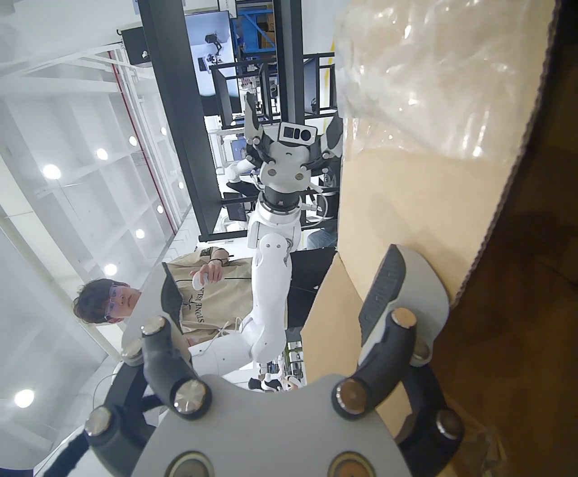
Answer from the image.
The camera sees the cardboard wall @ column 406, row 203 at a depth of 0.098 meters.
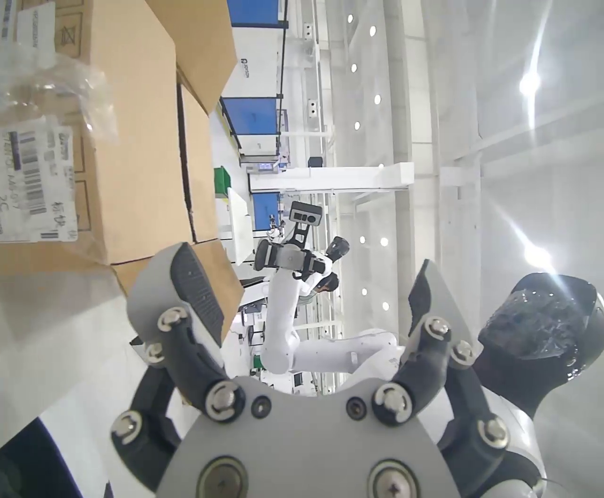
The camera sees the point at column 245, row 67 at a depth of 2.841 meters.
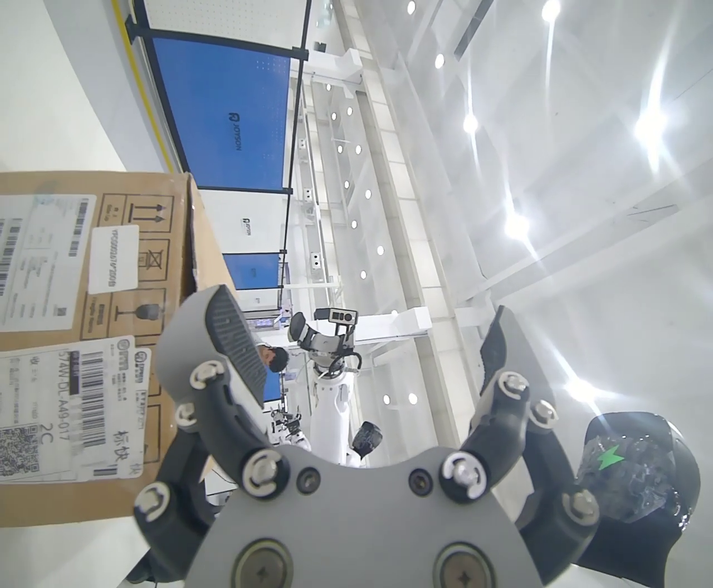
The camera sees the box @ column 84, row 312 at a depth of 0.160 meters.
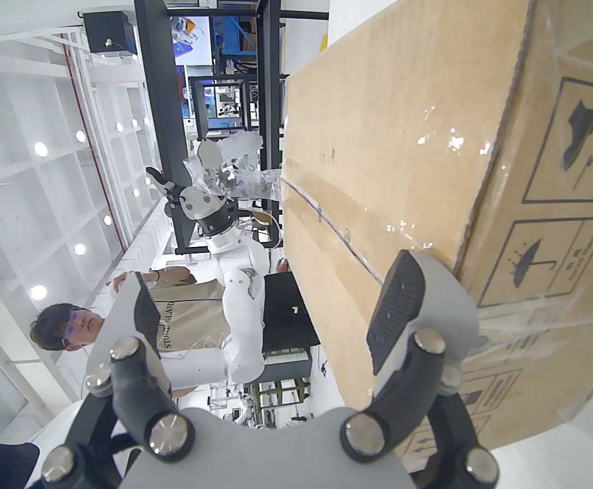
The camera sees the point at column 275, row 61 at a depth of 0.720 meters.
